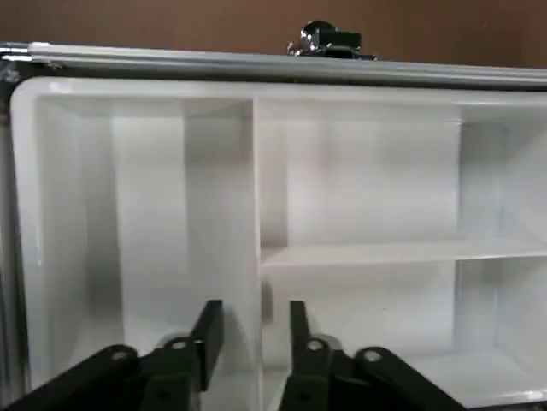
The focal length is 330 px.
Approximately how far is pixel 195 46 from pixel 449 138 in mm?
175

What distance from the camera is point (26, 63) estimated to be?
0.370ft

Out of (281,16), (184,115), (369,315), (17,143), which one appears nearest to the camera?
(17,143)

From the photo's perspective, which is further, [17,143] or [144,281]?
[144,281]

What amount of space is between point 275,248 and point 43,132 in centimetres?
10.7

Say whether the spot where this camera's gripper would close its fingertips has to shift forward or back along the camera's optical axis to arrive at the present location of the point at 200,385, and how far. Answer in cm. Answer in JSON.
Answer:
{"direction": "back", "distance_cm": 4.4}

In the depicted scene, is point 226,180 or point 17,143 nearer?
point 17,143

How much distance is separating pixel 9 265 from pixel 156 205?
58mm

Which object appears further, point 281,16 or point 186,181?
point 281,16

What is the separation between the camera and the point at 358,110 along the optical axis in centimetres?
14.7

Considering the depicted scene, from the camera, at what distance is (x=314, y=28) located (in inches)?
5.65

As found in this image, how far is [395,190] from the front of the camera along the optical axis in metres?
0.170

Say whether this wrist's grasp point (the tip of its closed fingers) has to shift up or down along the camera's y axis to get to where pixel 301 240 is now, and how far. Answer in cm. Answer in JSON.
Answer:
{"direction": "up", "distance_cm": 3.6}

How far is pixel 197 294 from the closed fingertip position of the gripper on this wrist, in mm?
31

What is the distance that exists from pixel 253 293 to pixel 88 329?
0.080 metres

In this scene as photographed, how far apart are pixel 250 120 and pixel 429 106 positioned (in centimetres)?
8.0

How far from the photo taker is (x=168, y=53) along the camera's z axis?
4.67 inches

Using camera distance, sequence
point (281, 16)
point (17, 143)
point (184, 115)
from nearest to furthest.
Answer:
point (17, 143)
point (184, 115)
point (281, 16)

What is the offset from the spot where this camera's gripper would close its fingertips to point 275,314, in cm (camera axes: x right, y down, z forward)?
(0.9, 0.2, 1.1)

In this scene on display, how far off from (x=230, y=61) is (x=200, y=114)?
0.032 metres

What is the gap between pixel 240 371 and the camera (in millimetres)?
164

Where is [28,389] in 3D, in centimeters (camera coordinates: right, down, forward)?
(-9.5, 6.9, 12.7)

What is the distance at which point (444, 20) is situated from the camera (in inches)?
9.96

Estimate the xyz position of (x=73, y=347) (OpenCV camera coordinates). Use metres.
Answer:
(-0.087, 0.059, 0.143)

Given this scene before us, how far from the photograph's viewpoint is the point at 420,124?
6.61 inches

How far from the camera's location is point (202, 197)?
15.7 cm

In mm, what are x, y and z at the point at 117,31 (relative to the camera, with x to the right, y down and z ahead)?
(-106, -120, 221)
